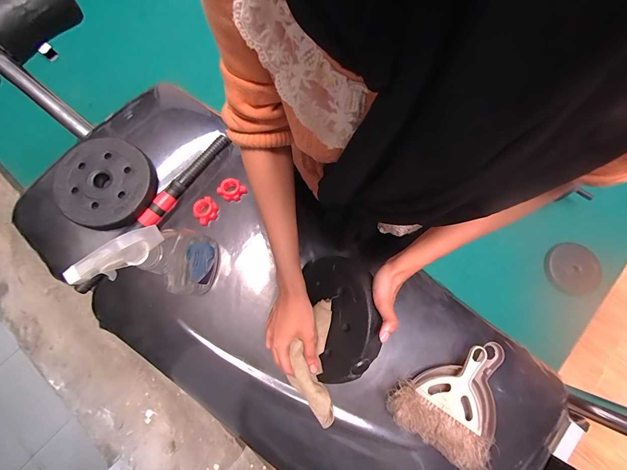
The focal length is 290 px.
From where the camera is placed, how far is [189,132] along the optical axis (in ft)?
2.027

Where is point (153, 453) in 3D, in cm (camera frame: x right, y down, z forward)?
(-53.6, 73.0, 97.2)

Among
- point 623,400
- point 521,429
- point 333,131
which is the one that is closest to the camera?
point 333,131

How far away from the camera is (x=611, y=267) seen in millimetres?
1208

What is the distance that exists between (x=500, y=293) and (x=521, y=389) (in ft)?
2.480

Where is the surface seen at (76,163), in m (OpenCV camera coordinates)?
(-0.442, -0.134, 0.539)

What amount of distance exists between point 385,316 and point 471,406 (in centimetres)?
29.6

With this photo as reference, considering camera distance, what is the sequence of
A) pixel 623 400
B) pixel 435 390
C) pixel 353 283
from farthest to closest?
pixel 623 400
pixel 435 390
pixel 353 283

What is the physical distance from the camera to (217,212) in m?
0.527

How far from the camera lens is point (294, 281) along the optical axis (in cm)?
38.6

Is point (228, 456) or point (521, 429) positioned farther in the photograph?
point (228, 456)

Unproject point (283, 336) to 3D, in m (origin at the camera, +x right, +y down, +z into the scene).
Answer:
(-0.041, 0.136, 0.392)

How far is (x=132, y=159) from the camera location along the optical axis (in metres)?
0.551

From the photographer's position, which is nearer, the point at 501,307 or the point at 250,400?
the point at 250,400

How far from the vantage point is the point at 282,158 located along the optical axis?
1.150ft

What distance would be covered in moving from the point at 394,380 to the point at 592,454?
48.21 inches

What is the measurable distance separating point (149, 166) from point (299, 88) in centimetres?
47.9

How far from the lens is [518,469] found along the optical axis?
508 millimetres

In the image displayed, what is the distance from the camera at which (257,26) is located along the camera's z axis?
172 millimetres

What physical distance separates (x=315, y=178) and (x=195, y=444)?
1.034m

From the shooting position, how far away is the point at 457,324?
21.20 inches

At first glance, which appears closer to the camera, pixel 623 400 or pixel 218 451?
pixel 218 451

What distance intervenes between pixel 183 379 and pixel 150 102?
0.623m
